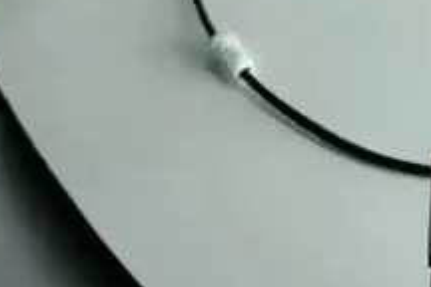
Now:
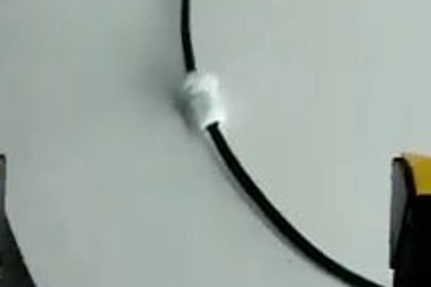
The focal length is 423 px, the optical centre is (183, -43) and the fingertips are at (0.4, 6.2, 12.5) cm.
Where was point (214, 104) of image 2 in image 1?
[241, 54]
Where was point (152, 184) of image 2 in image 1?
[203, 131]
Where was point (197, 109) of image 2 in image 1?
[227, 62]
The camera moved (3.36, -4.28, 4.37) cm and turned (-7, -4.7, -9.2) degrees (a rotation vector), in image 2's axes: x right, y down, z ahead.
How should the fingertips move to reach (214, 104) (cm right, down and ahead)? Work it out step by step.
In image 1: (241, 54)
Lens distortion: small
Corrected for the turn = (241, 54) rotated by (7, 4.7, 9.2) degrees = (263, 13)
Parallax in y = 13 − 104 = -91 px
Pixels from centre = 13 − (-43) = 56 px
Depth = (focal length × move down − pixels from centre × move ahead) ÷ parallax = (423 × (-4.28) − 56 × 4.37) ÷ (-91) = (-1810.44 − 244.72) ÷ (-91) = -2055.16 ÷ (-91) = 22.6 cm
Right of the camera ≈ 1.8 cm
Down from the camera ≈ 8.2 cm
From the fingertips = (right, down, depth) − fingertips = (1.8, 8.2, 22.6) − (0.4, 6.2, 12.5) = (1.4, 2.0, 10.1) cm
Is that point where the fingertips would close? no
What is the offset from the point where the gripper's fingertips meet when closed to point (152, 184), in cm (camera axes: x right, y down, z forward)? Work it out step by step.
In image 1: (203, 131)
Lens distortion: too large to triangulate
Estimated depth ≈ 20.1 cm
Right of the camera ≈ -1.6 cm
Down from the camera ≈ 12.0 cm
From the fingertips = (right, down, depth) − fingertips = (-1.6, 12.0, 20.1) − (0.4, 6.2, 12.5) = (-2.0, 5.8, 7.6) cm
Is that point where the fingertips would close? no
